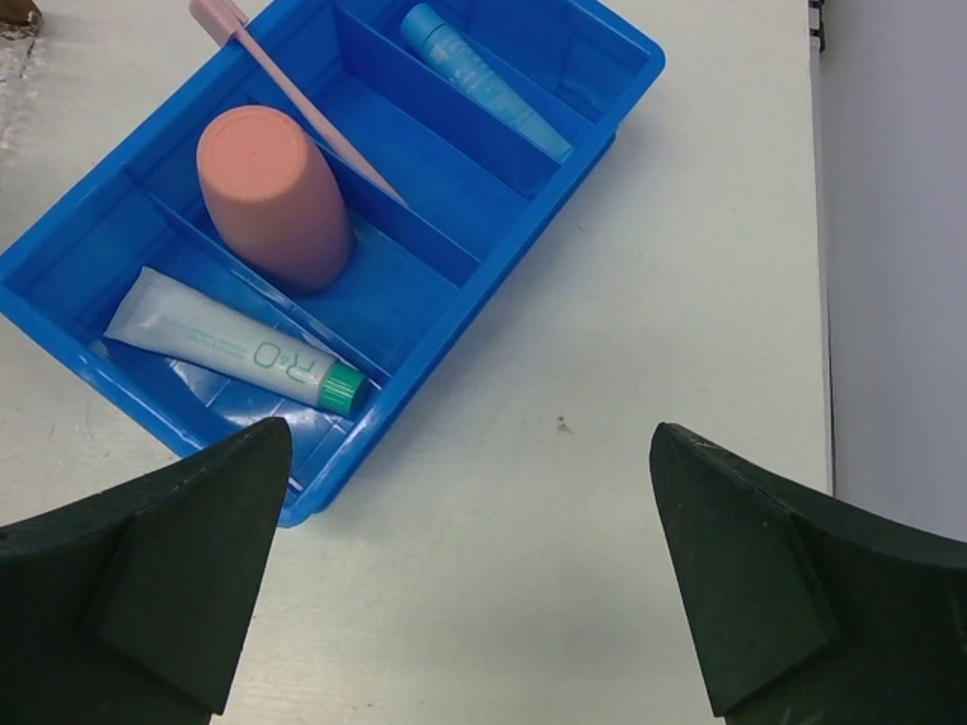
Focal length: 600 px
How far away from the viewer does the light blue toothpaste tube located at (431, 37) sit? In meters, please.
0.401

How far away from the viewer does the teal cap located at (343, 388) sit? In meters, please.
0.339

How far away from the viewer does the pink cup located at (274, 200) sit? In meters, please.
0.286

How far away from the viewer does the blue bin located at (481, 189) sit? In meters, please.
0.410

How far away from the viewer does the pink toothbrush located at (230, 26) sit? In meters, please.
0.315

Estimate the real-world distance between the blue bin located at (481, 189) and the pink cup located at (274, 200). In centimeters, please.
16.4

